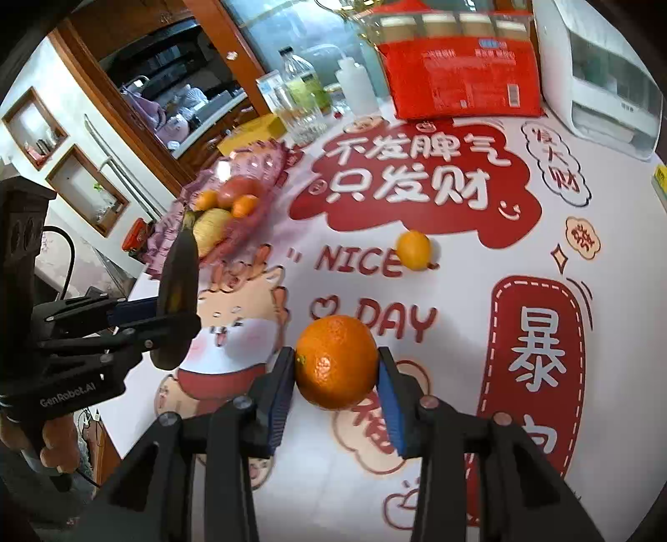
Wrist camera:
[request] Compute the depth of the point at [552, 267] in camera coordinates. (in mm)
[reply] 171 mm.
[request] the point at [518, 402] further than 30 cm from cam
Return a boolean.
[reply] False
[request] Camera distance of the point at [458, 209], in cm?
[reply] 24.1 cm.
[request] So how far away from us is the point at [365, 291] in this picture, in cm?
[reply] 23.3 cm.
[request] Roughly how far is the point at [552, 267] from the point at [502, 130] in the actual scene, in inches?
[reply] 10.4 in.
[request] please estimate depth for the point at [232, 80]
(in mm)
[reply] 1349 mm.
